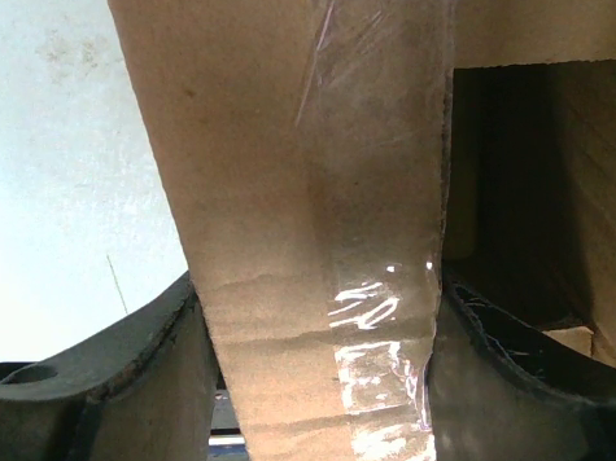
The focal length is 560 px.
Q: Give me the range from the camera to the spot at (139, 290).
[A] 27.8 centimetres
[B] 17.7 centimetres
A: [A] 27.8 centimetres
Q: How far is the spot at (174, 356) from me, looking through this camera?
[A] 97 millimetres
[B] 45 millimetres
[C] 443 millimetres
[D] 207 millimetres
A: [A] 97 millimetres
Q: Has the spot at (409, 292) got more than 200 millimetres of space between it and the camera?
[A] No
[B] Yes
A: [A] No
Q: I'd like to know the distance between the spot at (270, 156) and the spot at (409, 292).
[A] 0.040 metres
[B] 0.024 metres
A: [A] 0.040 metres
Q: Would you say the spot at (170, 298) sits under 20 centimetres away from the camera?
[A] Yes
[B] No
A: [A] Yes
